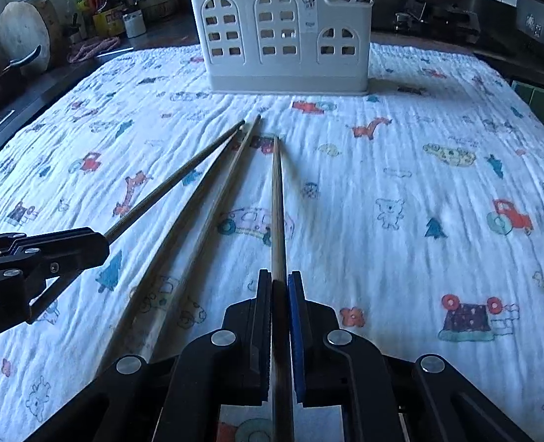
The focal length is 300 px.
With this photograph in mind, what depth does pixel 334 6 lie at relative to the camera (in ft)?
0.77

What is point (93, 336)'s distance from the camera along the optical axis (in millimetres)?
147

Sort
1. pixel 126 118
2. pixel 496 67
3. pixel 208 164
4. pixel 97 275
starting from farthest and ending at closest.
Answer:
pixel 496 67 → pixel 126 118 → pixel 208 164 → pixel 97 275

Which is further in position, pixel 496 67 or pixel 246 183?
pixel 496 67

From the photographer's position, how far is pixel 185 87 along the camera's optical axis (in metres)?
0.36

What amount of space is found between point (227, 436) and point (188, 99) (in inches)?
13.33

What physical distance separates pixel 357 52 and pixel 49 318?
1.171ft

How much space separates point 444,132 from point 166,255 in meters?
0.26

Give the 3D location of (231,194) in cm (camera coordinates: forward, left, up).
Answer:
(21.4, 2.9, 1.9)

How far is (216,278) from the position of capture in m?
0.17

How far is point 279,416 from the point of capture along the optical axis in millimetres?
99

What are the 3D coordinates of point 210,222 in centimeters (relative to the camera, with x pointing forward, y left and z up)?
(19.5, 4.0, -0.1)

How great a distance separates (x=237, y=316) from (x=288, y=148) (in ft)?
0.58

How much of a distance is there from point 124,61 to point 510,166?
671 mm

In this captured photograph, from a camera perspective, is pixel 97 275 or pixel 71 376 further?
pixel 97 275

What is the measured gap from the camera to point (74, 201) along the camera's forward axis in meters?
0.23

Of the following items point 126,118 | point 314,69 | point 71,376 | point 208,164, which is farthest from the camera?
point 126,118

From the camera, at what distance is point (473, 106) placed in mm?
289

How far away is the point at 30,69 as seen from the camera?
686mm

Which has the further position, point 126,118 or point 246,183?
point 126,118

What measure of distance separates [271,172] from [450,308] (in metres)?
0.15

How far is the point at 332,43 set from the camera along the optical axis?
0.27 m

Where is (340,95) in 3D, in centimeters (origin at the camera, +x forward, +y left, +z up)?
(30.7, -7.5, 13.6)
